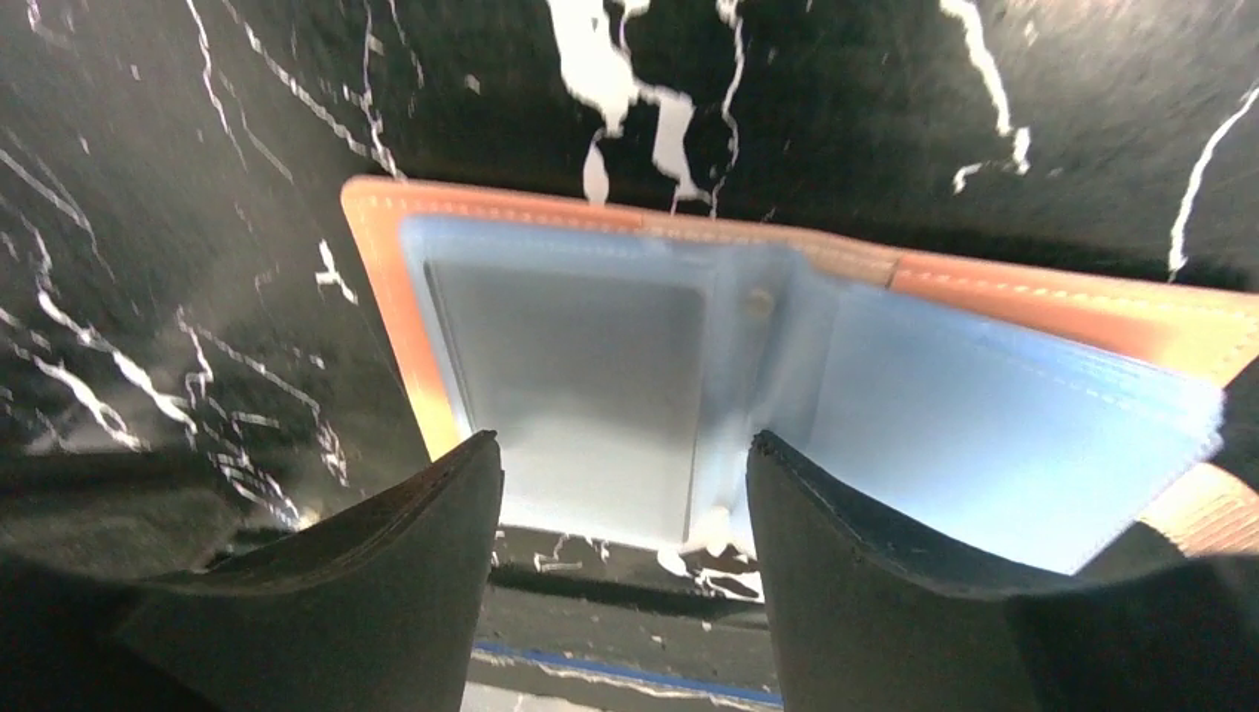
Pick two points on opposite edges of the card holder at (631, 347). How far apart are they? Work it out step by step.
Real size: about 16.2 cm
Edges: (439, 371), (1216, 441)
Apparent size = sqrt((1216 - 439)^2 + (441 - 371)^2) = 780 px
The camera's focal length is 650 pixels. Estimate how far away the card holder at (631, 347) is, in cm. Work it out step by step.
Distance from the camera = focal length * real size / apparent size = 650 * 16.2 / 780 = 13.5 cm
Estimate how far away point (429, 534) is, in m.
0.10
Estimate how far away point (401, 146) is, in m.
0.12
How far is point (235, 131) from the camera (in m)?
0.12
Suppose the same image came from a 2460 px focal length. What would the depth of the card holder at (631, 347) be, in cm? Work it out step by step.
Distance from the camera = focal length * real size / apparent size = 2460 * 16.2 / 780 = 51.1 cm
